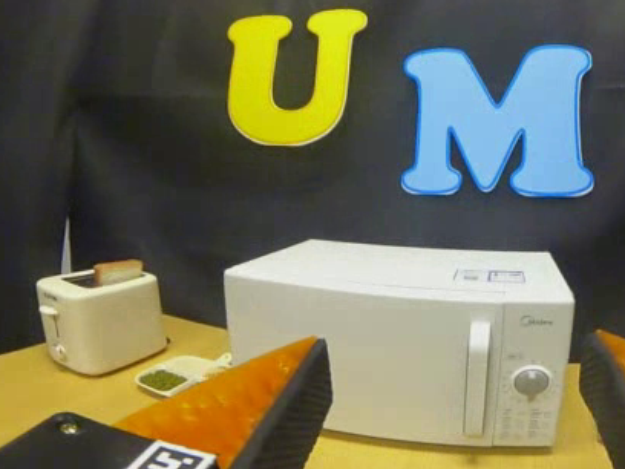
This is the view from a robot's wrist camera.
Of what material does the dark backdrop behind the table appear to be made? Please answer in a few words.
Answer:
Black fabric
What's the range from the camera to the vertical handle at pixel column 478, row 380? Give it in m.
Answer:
Roughly 0.507 m from the viewpoint.
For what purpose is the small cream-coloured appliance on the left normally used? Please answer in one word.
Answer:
Toasting
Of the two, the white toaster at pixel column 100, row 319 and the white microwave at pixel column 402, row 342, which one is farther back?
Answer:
The white toaster is further away.
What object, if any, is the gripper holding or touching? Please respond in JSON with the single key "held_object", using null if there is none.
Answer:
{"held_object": null}
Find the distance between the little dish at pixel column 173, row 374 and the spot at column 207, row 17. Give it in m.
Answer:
Estimated: 0.855 m.
